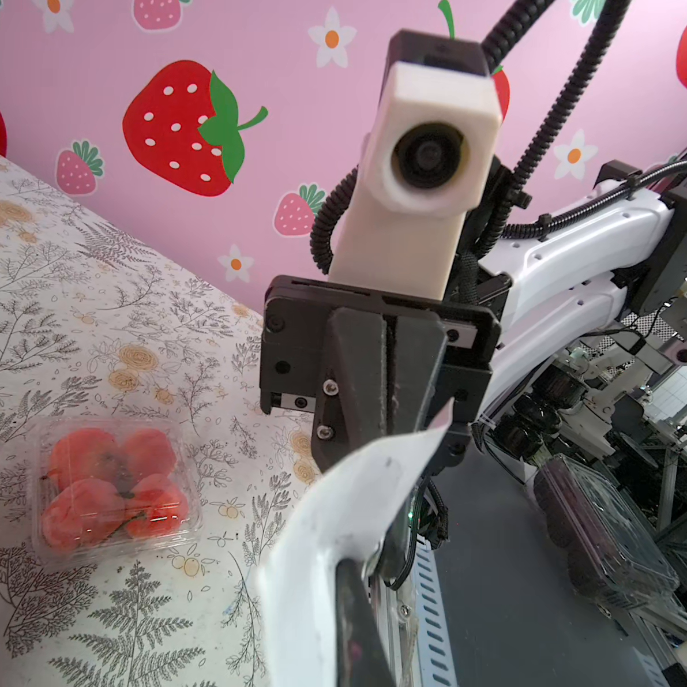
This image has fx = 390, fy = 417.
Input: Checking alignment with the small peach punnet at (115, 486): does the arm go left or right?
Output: left
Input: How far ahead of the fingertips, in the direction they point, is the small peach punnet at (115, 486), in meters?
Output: about 0.126 meters
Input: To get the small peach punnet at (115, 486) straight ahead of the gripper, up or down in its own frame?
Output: down
